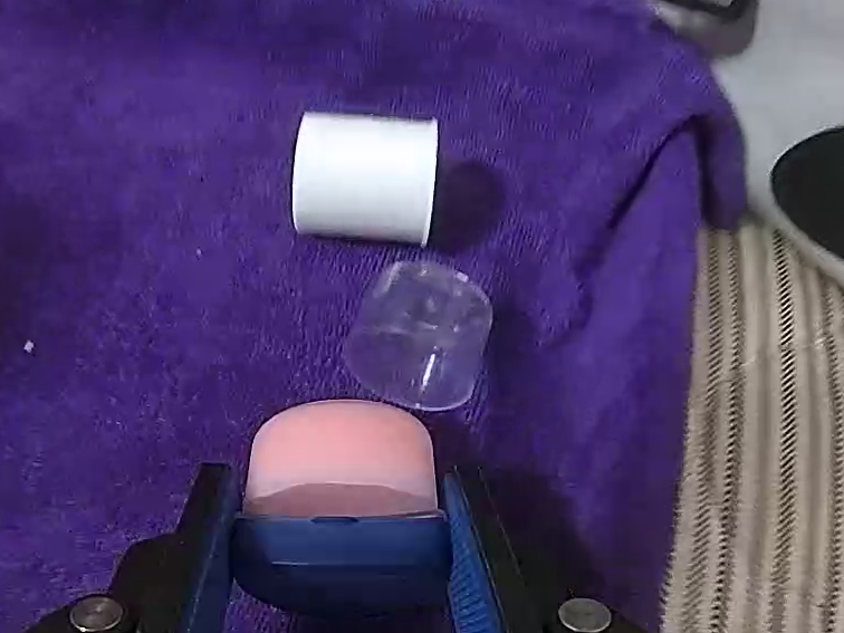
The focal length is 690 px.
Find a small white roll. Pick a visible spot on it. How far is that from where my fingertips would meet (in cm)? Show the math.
Where the fingertips would meet: at (345, 499), depth ≈ 12.9 cm
Small white roll: at (366, 176), depth ≈ 14.8 cm
Forward = object depth - fingertip depth = 14.8 - 12.9 = 1.9 cm
Right of the fingertips ≈ 0.5 cm
Down from the fingertips ≈ -6.5 cm
Distance = sqrt(forward^2 + right^2 + down^2) = sqrt(1.9^2 + 0.5^2 + (-6.5)^2) = 6.8 cm
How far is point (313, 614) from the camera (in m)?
0.11
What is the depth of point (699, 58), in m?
0.14
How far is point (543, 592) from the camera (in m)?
0.08
